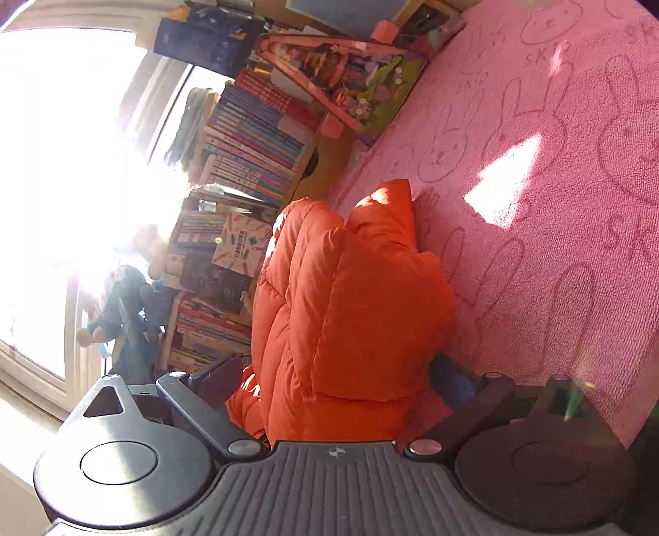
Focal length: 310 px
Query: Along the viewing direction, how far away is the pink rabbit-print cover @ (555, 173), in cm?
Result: 12.6 cm
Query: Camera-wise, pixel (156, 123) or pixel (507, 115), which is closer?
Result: Pixel (507, 115)
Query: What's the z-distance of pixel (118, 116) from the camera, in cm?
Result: 58.9 cm
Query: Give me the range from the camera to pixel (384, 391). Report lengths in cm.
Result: 12.6 cm
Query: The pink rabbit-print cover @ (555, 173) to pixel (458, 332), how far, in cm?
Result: 10.6 cm
